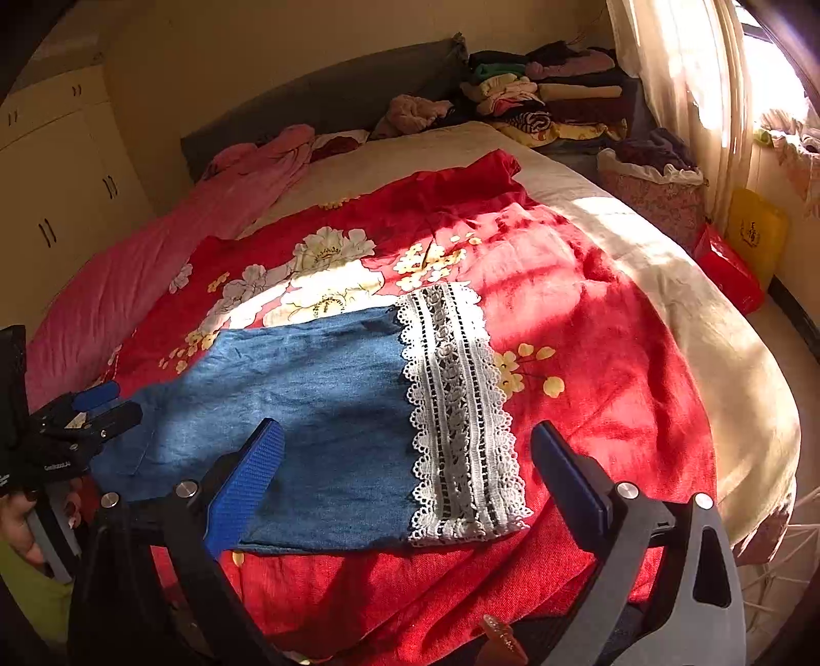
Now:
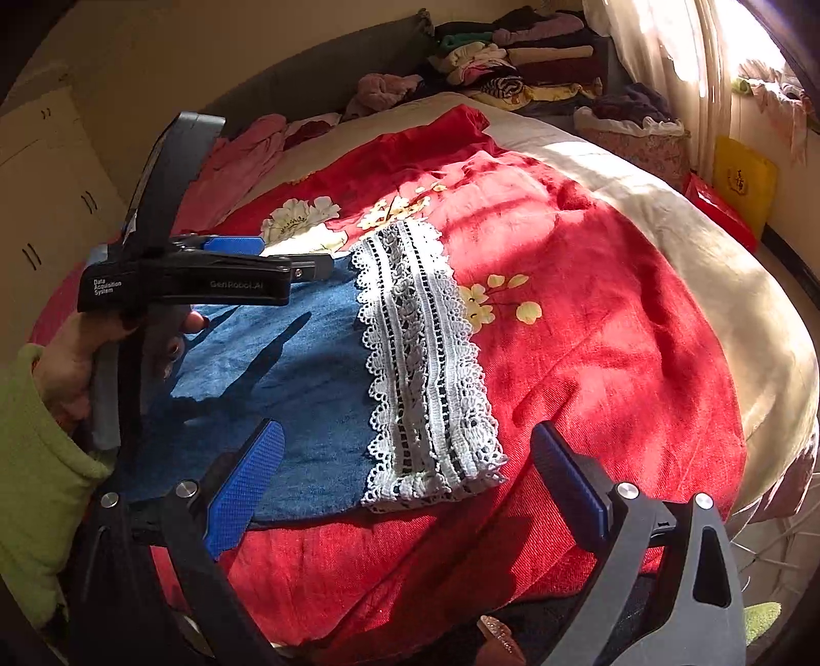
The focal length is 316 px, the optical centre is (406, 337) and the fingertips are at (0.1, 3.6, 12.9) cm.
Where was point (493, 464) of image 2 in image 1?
[520, 516]
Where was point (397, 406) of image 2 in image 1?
[439, 459]
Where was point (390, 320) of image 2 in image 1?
[433, 380]
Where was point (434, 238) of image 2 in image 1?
[474, 303]
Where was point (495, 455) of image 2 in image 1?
[521, 509]
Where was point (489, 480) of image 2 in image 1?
[513, 527]
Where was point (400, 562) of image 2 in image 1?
[432, 586]
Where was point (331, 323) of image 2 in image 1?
[376, 374]
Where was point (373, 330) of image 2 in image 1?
[417, 387]
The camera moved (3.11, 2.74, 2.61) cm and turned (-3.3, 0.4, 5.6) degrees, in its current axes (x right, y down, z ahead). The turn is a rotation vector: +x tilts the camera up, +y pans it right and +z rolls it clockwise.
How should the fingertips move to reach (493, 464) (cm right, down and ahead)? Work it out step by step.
Match in image 1: (520, 516)
Lens distortion: too large to triangulate
Estimated depth ≈ 11.2 cm
Right of the camera ≈ 3.4 cm
Down from the camera ≈ 4.9 cm
From the fingertips = (right, down, depth) − fingertips = (3.4, 4.9, 11.2) − (0.1, 3.6, 12.9) = (3.3, 1.3, -1.7) cm
Between the fingers? maybe
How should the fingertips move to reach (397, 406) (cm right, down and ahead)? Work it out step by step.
Match in image 1: (439, 459)
Lens distortion: small
Without the rotation = (439, 459) rotated by (3.3, -0.4, -5.6) degrees = (447, 435)
Shift in x = 447 − 397 = 50 px
Pixels from centre = 447 − 406 = 41 px
Depth = (focal length × move right − pixels from centre × move ahead) / shift = (316 × 3.11 − 41 × 2.61) / 50 = (982.76 − 107.01) / 50 = 875.75 / 50 = 17.5 cm
Right of the camera = (x − centre x) × depth / focal length = (397 − 406) × 17.5 / 316 = -0.5 cm
Down from the camera = (y − centre y) × depth / focal length = (406 − 337) × 17.5 / 316 = 3.8 cm
From the fingertips = (right, down, depth) − fingertips = (-0.5, 3.8, 17.5) − (0.1, 3.6, 12.9) = (-0.6, 0.2, 4.6) cm
Between the fingers? no
